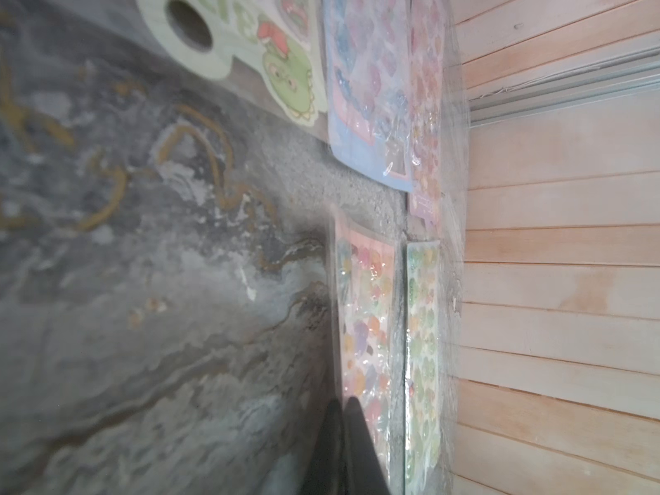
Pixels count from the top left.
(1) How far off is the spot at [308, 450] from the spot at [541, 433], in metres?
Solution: 0.466 metres
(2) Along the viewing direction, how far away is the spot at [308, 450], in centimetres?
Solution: 10.1 centimetres
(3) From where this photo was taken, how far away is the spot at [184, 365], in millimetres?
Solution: 64 millimetres
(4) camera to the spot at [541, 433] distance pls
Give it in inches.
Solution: 15.2 inches
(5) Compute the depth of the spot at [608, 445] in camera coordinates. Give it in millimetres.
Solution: 347 millimetres
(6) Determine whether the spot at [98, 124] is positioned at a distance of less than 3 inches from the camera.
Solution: Yes
